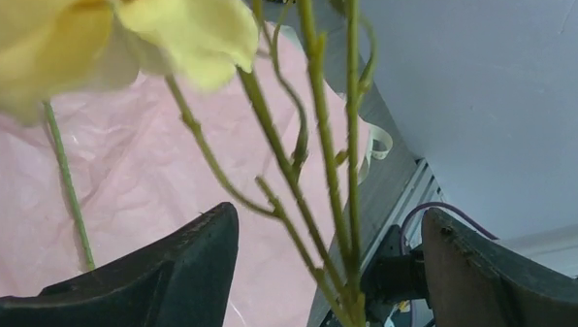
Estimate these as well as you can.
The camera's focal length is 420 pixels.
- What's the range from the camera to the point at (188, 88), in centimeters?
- 44.9cm
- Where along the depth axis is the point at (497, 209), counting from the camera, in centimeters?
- 78.3cm
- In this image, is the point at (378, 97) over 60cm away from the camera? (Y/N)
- Y
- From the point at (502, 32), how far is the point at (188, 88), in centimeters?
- 49.9cm
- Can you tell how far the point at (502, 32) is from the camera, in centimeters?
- 63.2cm
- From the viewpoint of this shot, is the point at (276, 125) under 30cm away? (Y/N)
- N
